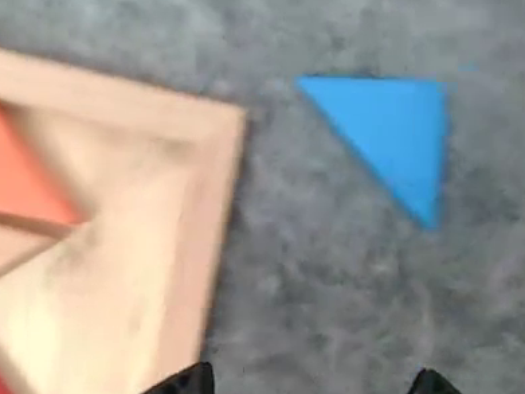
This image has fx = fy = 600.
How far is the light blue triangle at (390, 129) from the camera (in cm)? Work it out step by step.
Actual span ≈ 2.5 cm
Edge pixels: (360, 157), (442, 83)
Span in the image = √((442 - 360)² + (157 - 83)²) = 110 px
Depth = focal length × actual span / span in the image = 600 × 2.5 / 110 = 13.6 cm
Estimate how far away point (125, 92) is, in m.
0.137
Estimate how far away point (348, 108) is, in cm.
14.1
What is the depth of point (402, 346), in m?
0.156
